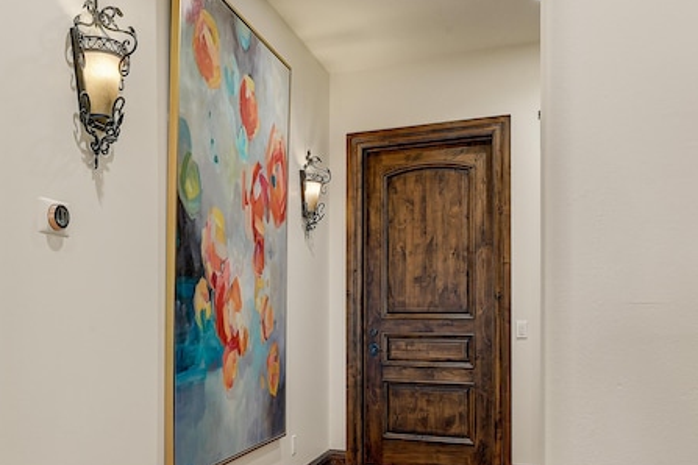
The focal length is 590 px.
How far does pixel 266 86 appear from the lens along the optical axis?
3224mm

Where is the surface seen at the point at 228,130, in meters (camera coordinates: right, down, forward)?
(-0.57, -0.48, 2.74)

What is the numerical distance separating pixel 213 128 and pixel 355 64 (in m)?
2.02

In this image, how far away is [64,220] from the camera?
1.74 metres

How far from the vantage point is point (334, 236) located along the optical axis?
437cm

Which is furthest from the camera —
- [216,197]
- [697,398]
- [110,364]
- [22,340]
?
[216,197]

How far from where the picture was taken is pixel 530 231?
13.1 ft

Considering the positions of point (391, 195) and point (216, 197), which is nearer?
point (216, 197)

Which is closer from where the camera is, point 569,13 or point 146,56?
point 569,13

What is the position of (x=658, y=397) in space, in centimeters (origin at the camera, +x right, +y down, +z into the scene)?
(31, 17, 61)

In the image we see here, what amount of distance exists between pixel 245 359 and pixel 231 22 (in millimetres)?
1646

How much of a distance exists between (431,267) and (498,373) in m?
0.84

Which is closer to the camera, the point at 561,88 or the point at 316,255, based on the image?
the point at 561,88

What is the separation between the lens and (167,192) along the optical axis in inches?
89.9

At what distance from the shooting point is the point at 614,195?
638 mm

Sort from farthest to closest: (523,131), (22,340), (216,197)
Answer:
1. (523,131)
2. (216,197)
3. (22,340)

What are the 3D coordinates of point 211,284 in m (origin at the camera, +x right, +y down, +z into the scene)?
(-0.61, 0.23, 2.57)

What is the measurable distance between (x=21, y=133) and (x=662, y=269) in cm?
161

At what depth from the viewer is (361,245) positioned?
4.34 metres

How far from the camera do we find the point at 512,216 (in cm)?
404

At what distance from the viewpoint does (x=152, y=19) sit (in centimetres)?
222

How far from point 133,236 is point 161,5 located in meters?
0.93

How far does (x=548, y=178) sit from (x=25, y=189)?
1.46 metres
